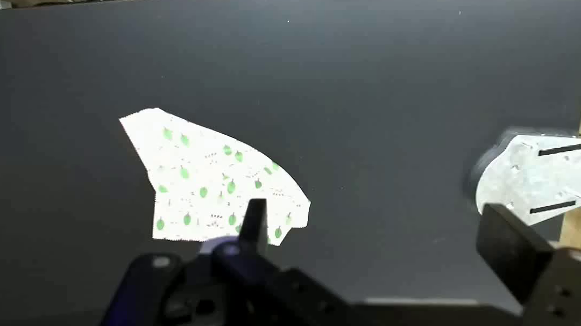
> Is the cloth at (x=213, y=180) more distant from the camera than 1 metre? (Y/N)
N
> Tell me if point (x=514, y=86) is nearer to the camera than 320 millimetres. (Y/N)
N
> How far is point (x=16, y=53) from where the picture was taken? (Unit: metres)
0.493 metres.
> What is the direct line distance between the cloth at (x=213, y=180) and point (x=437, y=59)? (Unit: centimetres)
Estimated: 38.7 centimetres.
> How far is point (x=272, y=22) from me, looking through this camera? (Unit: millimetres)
Somewhere near 538 millimetres.
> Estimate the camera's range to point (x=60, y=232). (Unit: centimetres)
Roughly 57.6 centimetres from the viewpoint.
